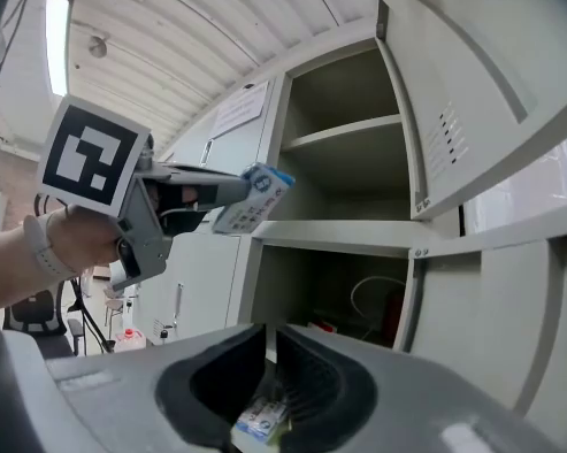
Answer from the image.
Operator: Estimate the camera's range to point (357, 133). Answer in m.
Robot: Somewhere near 0.313m.
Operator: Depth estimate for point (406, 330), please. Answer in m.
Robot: The camera is 0.146m from point (406, 330).
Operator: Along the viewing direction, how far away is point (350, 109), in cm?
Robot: 47.0cm, roughly.
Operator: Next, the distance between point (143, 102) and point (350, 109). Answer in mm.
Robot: They're about 2574mm apart.
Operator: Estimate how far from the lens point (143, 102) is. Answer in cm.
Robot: It's 158.4cm away.
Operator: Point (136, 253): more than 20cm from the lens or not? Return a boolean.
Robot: False
